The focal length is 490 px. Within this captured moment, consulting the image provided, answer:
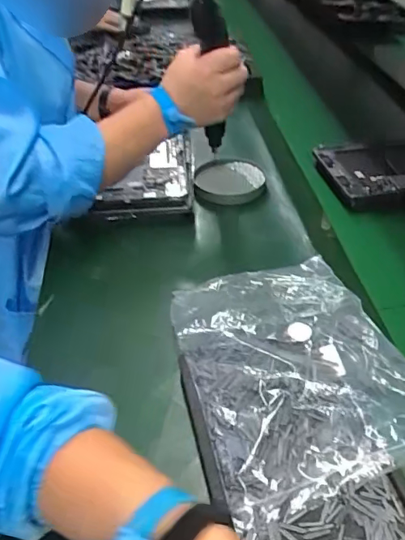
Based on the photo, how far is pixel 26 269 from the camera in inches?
28.89

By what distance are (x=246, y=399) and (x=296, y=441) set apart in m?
0.057

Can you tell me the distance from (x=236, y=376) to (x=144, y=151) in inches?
15.06

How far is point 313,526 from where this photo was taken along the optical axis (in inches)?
13.88

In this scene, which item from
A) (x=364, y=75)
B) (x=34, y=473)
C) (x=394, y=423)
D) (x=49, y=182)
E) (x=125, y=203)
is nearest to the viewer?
(x=34, y=473)

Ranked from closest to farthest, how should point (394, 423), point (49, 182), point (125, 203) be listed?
point (394, 423) < point (49, 182) < point (125, 203)

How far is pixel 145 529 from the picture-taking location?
0.855 ft

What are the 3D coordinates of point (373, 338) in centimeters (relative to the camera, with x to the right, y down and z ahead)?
(18.4, 7.4, 50.0)

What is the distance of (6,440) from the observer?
31.1cm

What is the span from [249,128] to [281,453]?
2.141 ft

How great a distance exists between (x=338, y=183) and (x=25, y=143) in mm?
433

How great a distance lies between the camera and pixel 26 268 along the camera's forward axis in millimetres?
734

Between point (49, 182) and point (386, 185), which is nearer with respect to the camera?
point (49, 182)

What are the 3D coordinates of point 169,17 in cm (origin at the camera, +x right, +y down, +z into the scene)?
(-7.4, -62.2, 128.8)

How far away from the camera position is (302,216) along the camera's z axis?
0.695m

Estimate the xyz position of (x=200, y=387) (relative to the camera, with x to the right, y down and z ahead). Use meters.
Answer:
(-0.001, 0.111, 0.448)

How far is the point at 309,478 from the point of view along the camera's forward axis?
0.376 meters

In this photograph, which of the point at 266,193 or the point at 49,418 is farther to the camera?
the point at 266,193

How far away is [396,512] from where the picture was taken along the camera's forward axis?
35.5cm

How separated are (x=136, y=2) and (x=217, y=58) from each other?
2.859 ft

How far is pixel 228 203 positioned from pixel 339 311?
0.873 ft

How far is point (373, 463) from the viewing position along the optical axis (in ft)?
1.236
